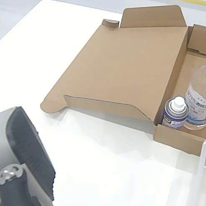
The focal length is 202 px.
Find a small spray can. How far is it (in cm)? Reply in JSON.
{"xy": [175, 115], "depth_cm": 34.3}
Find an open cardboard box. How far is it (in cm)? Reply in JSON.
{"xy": [117, 63], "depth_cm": 49.6}
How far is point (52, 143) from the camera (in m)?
0.418
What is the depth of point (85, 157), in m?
0.401
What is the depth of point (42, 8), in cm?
67.9
